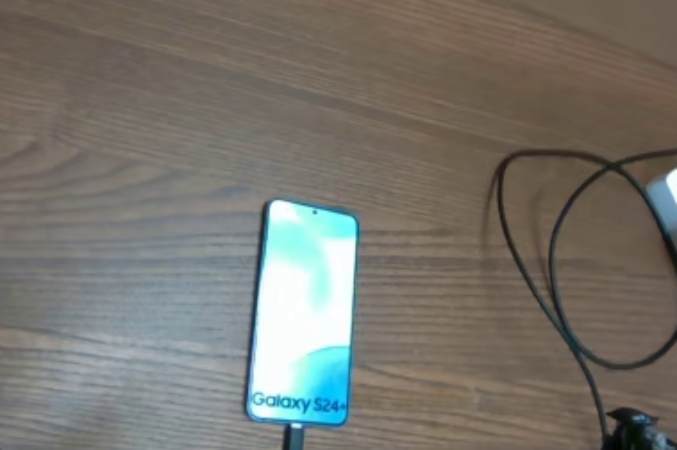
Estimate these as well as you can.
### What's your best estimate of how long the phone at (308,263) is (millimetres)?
It's about 156 millimetres long.

